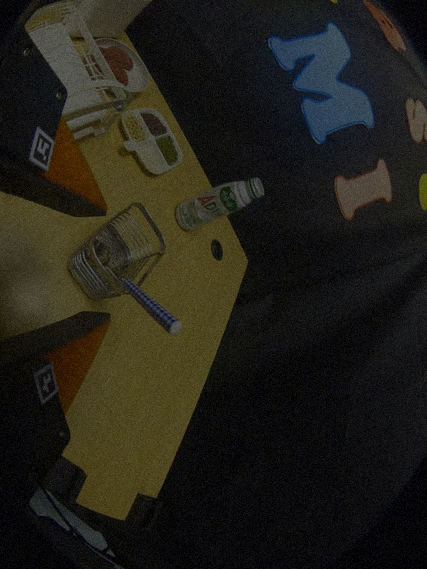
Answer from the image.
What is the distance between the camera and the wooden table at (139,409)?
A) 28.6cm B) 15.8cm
A

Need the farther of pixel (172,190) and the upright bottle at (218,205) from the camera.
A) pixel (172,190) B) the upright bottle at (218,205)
A

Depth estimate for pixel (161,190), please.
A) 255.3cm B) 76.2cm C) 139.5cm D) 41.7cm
D

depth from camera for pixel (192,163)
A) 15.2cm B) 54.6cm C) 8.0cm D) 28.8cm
B

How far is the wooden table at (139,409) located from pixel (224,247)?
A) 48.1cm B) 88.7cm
A

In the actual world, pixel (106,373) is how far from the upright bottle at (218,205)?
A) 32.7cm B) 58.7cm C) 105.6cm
A

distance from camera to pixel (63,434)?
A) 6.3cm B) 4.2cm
A

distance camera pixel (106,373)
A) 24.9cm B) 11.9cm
A

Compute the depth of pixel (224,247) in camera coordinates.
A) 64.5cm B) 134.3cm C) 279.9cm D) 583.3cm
A

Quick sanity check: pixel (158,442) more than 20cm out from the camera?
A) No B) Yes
B

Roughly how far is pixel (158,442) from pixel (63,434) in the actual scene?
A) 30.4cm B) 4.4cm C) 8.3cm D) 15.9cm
A

